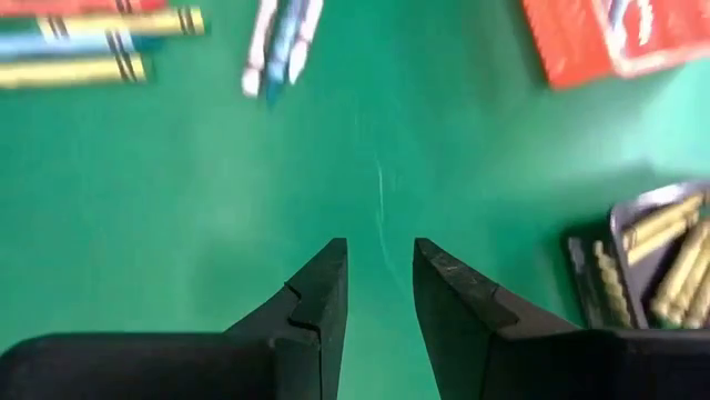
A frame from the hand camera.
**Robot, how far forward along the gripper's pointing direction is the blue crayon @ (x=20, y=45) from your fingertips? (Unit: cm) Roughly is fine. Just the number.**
9

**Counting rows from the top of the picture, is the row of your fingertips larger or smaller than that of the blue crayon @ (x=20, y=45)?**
larger

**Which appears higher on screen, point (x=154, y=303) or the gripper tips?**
the gripper tips

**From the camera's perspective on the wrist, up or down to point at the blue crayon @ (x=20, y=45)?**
up

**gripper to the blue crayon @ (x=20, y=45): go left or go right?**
left

